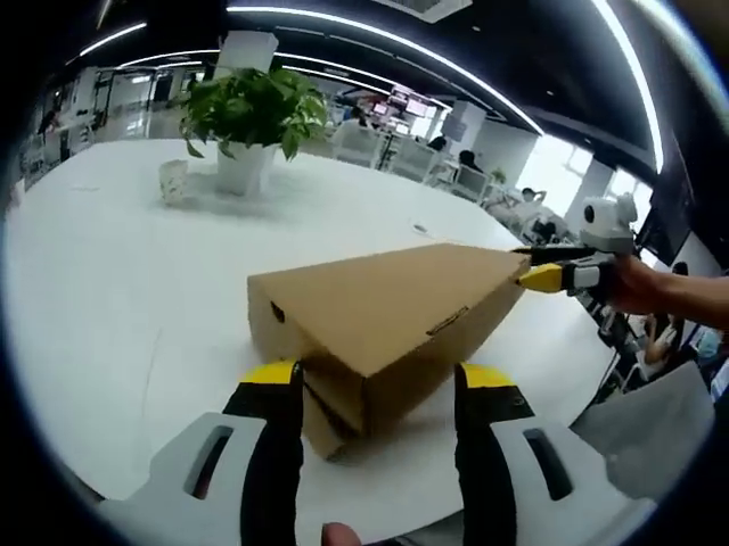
Comparing how far the potted plant seen at (253, 114) and pixel (263, 294) are from the camera, the farther is the potted plant seen at (253, 114).
Relative to the camera, pixel (427, 61) sits at a depth of 147.9 inches.
The actual distance between pixel (404, 154) and the potted plant seen at (253, 114) is close to 110.8 inches.
Between pixel (365, 159) and pixel (427, 61), the distance is 144.0 inches.
Between pixel (365, 159) and pixel (317, 191), the nearer to the camera turns out to be pixel (317, 191).
Of pixel (342, 163) and pixel (404, 154), nearest the camera position is pixel (342, 163).
The depth of pixel (452, 447) is 7.8 inches.
